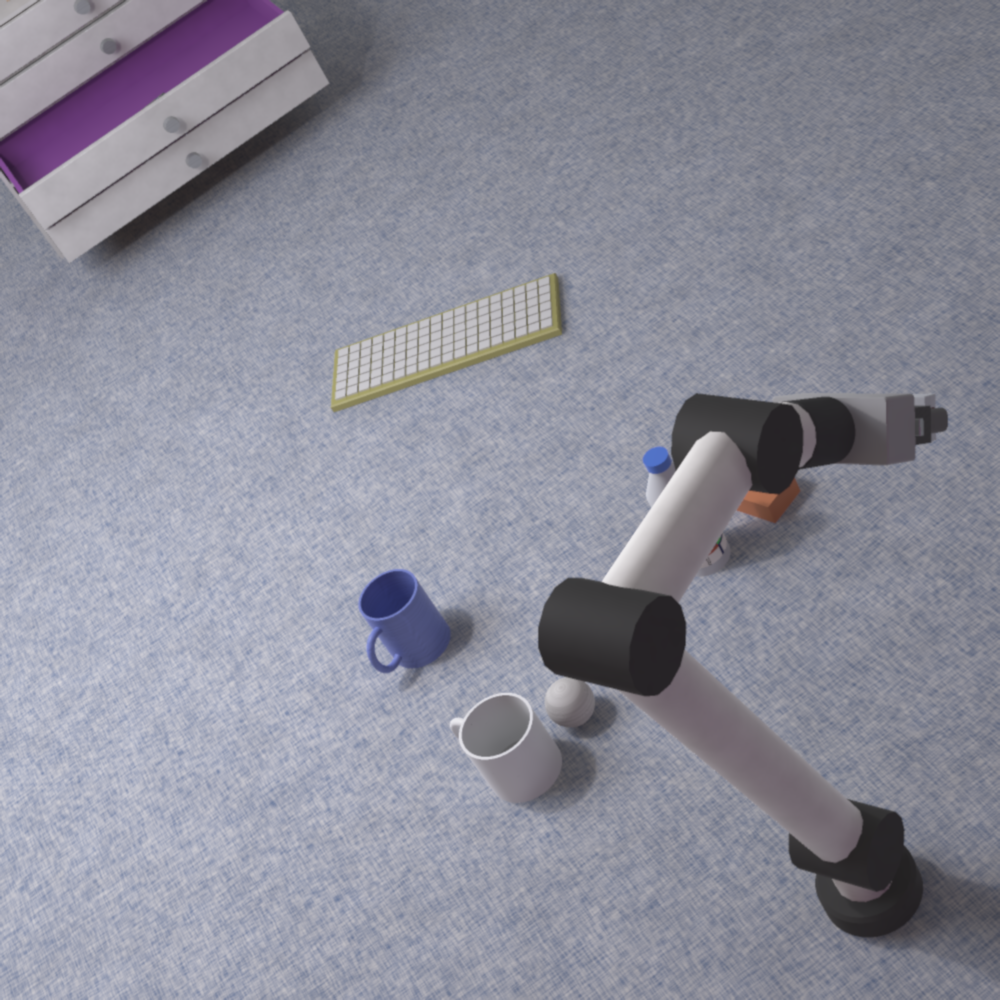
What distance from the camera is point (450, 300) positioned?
2.70m

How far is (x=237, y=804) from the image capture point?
2.18 m

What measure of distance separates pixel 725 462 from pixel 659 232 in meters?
1.23

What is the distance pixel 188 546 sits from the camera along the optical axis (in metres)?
2.56

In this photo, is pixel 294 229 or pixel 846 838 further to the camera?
pixel 294 229

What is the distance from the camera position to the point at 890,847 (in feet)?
5.47

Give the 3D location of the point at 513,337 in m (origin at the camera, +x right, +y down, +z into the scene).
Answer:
(0.019, -0.229, 2.546)

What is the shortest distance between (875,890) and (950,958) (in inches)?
3.96

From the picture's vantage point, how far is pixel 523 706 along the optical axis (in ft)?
6.57

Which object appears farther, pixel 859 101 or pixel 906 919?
pixel 859 101

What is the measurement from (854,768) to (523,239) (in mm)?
1148

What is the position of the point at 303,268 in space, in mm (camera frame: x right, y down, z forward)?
(-318, -375, 2924)

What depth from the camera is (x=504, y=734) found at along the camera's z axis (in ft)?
6.71

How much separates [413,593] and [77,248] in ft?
3.82

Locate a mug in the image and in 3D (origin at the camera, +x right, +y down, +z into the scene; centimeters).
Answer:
[402, 621], at (-11.6, 14.5, 215.0)

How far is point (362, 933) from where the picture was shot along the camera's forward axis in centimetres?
196.9

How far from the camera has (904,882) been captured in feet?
5.59

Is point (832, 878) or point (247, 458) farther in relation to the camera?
point (247, 458)
